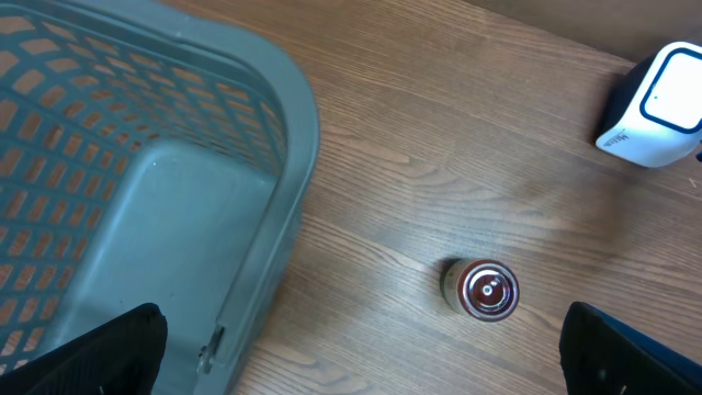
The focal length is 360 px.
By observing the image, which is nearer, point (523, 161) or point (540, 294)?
point (540, 294)

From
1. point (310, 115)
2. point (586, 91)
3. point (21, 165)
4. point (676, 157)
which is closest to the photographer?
point (310, 115)

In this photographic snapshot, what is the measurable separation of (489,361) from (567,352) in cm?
39.1

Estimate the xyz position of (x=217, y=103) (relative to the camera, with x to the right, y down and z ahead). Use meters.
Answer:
(-0.106, -0.075, 0.282)

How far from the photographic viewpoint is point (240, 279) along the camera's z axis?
0.178 m

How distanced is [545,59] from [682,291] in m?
0.348

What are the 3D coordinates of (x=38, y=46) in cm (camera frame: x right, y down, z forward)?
(-26.3, -12.8, 29.7)

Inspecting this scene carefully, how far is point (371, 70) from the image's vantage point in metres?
0.502

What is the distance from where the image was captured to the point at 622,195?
465mm

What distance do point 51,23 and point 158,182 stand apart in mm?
236

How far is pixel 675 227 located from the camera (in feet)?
1.496

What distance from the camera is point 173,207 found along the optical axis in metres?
0.448

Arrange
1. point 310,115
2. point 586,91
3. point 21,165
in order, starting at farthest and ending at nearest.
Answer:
point 586,91 > point 21,165 > point 310,115

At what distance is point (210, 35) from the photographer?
20.1cm

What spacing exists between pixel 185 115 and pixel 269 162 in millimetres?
95

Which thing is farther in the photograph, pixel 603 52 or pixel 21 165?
pixel 603 52

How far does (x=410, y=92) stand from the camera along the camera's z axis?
49.6cm

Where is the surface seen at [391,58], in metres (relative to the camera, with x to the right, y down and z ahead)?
(0.056, -0.199, 0.506)

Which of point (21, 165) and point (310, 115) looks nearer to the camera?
point (310, 115)

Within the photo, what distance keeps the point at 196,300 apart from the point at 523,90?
0.510 m

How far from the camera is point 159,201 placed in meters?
0.450

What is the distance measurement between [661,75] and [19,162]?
0.671 metres

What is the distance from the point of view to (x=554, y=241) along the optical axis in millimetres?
456
